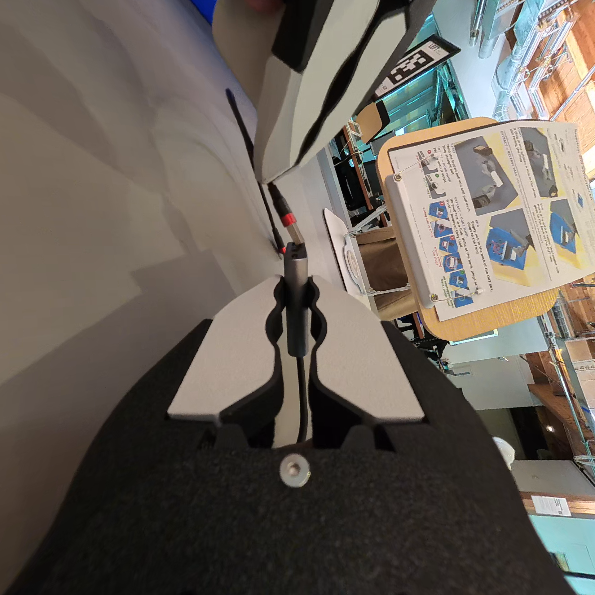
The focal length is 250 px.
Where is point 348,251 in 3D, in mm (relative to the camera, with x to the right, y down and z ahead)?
(105, -94, 515)

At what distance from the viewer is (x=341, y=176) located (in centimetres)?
274.0

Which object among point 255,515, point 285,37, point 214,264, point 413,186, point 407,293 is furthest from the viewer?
point 407,293

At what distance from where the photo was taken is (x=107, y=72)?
139mm

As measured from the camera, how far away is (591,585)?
3.354m

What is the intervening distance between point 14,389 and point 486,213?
1.758 feet

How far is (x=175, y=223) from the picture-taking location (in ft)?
0.499

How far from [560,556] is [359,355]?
762.6cm

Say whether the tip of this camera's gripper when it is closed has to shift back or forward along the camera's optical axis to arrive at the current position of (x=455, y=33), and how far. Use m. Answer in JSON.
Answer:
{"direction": "forward", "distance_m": 4.127}

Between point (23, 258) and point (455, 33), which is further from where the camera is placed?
point (455, 33)

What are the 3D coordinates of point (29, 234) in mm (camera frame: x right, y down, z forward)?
(-98, -23, 91)

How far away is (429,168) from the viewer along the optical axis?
0.403m

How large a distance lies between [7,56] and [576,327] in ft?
20.489

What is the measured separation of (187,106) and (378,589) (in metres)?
0.267

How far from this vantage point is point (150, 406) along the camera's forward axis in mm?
64

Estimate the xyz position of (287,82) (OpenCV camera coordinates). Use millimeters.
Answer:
(-4, -81, 94)

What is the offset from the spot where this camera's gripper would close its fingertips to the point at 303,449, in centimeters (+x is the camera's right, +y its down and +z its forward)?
(0.2, 4.2, -9.1)

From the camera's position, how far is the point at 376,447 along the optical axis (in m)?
0.062

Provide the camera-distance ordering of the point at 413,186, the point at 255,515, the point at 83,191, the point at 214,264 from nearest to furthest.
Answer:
the point at 255,515
the point at 83,191
the point at 214,264
the point at 413,186

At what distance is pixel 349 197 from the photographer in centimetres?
279.7

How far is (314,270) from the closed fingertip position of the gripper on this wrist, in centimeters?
20.1

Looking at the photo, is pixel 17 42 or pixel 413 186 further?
pixel 413 186

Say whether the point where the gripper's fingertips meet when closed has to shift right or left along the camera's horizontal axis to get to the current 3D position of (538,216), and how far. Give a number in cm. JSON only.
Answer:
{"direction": "right", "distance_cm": 39.7}

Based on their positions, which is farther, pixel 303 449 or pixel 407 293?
pixel 407 293

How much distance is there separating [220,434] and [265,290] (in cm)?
6.4

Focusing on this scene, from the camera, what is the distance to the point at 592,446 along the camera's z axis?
448.9 cm

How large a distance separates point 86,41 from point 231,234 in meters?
0.124
